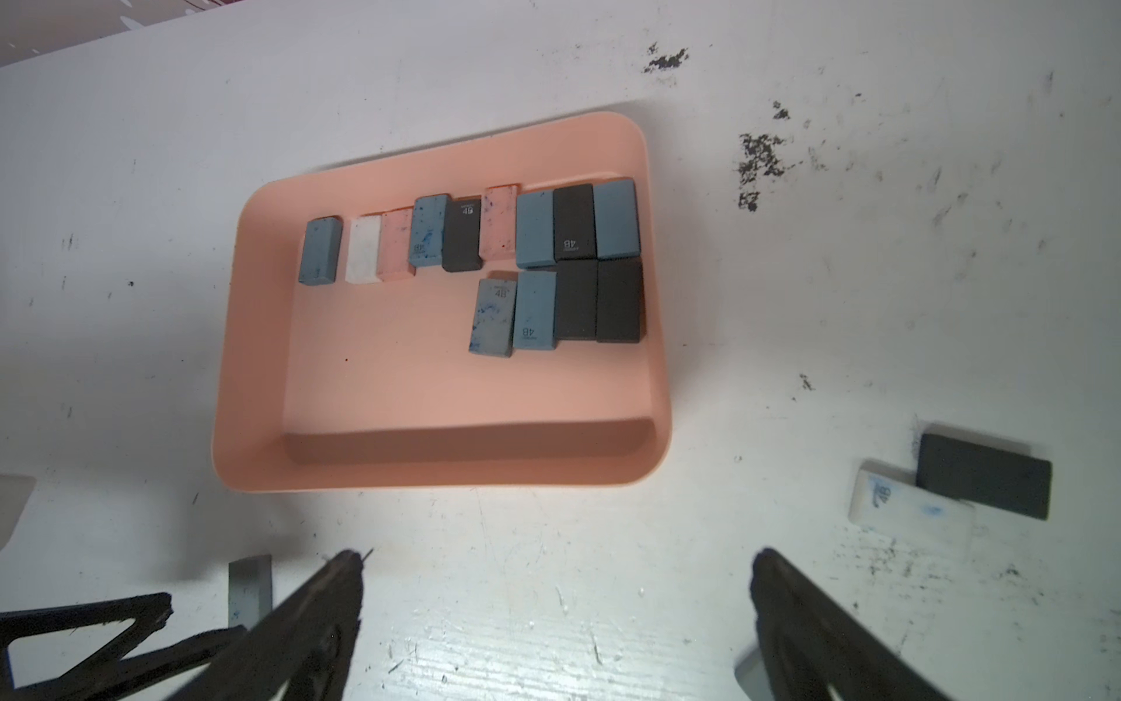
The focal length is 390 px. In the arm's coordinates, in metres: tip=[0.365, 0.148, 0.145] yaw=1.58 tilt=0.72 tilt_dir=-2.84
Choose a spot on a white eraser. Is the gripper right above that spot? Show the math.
White eraser: pixel (911, 503)
Where the gripper would land: (617, 499)
Offset right in the picture ≈ 0.137 m
Offset up in the picture ≈ 0.004 m
Picture right, in the arm's axes = (cos(yaw), sin(yaw)) = (cos(1.58), sin(1.58)) = (-0.009, 1.000)
Picture up, in the arm's axes = (-sin(yaw), cos(yaw)) = (-1.000, -0.009)
Move = offset right × picture right + offset up × picture up = 0.137 × (-0.009, 1.000) + 0.004 × (-1.000, -0.009) = (-0.005, 0.137) m
New position = tip + move = (0.365, 0.148) + (-0.005, 0.137) = (0.360, 0.285) m
Length of the move = √((-0.005)² + 0.137²) = 0.137 m
Lined up (within 0.02 m)? 0.137 ≥ 0.02, so no
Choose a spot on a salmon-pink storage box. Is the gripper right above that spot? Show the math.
Salmon-pink storage box: pixel (442, 474)
Where the gripper would land: (617, 499)
Offset right in the picture ≈ -0.095 m
Offset up in the picture ≈ 0.012 m
Picture right, in the arm's axes = (cos(yaw), sin(yaw)) = (cos(1.58), sin(1.58)) = (-0.009, 1.000)
Picture up, in the arm's axes = (-sin(yaw), cos(yaw)) = (-1.000, -0.009)
Move = offset right × picture right + offset up × picture up = -0.095 × (-0.009, 1.000) + 0.012 × (-1.000, -0.009) = (-0.011, -0.095) m
New position = tip + move = (0.365, 0.148) + (-0.011, -0.095) = (0.354, 0.053) m
Length of the move = √((-0.011)² + (-0.095)²) = 0.096 m
Lined up (within 0.02 m)? 0.096 ≥ 0.02, so no
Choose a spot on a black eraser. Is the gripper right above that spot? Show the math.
Black eraser: pixel (982, 476)
Where the gripper would land: (617, 499)
Offset right in the picture ≈ 0.167 m
Offset up in the picture ≈ 0.015 m
Picture right, in the arm's axes = (cos(yaw), sin(yaw)) = (cos(1.58), sin(1.58)) = (-0.009, 1.000)
Picture up, in the arm's axes = (-sin(yaw), cos(yaw)) = (-1.000, -0.009)
Move = offset right × picture right + offset up × picture up = 0.167 × (-0.009, 1.000) + 0.015 × (-1.000, -0.009) = (-0.017, 0.167) m
New position = tip + move = (0.365, 0.148) + (-0.017, 0.167) = (0.348, 0.315) m
Length of the move = √((-0.017)² + 0.167²) = 0.168 m
Lined up (within 0.02 m)? 0.168 ≥ 0.02, so no
